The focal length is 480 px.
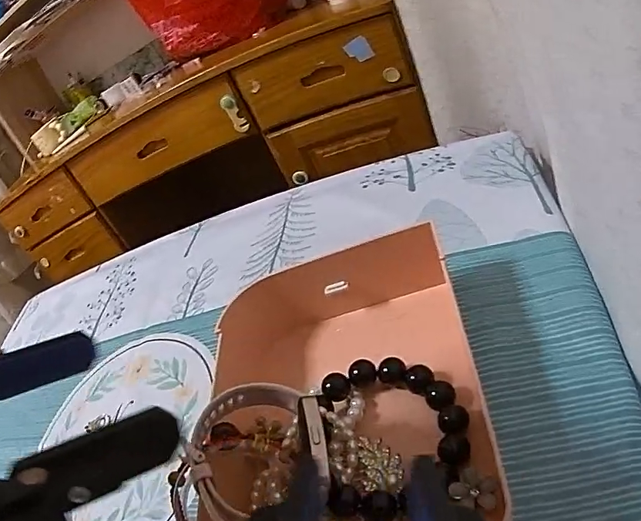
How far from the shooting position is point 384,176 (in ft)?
1.363

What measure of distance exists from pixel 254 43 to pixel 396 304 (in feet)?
2.747

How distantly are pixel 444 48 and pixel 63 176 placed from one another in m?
0.971

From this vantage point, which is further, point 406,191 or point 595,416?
point 406,191

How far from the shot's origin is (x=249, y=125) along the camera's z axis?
0.974 meters

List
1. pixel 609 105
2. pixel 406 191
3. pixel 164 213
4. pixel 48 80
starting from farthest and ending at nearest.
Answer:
pixel 48 80 > pixel 164 213 > pixel 406 191 > pixel 609 105

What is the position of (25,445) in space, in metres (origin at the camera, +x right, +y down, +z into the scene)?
(-0.281, 0.155, 0.352)

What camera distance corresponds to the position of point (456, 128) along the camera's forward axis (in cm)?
61.1

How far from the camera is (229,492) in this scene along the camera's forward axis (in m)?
0.188

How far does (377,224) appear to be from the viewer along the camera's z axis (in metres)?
0.362

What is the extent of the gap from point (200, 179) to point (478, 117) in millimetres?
796

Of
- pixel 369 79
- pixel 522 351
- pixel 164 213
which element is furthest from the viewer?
pixel 164 213

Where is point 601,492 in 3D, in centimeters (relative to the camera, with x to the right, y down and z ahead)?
(11.8, 9.3, 15.4)

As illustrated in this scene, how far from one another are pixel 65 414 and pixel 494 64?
1.936 feet

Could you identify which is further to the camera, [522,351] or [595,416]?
[522,351]

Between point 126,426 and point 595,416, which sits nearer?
point 126,426

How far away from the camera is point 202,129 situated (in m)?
0.987

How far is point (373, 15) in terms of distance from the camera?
31.66 inches

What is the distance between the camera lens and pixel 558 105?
0.201m

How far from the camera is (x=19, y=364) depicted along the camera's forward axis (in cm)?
17.0

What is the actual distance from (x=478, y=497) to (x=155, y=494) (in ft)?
0.642

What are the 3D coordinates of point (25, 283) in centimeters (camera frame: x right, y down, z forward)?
(-95.2, 3.0, 130.5)

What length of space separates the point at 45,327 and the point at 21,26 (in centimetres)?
95.8
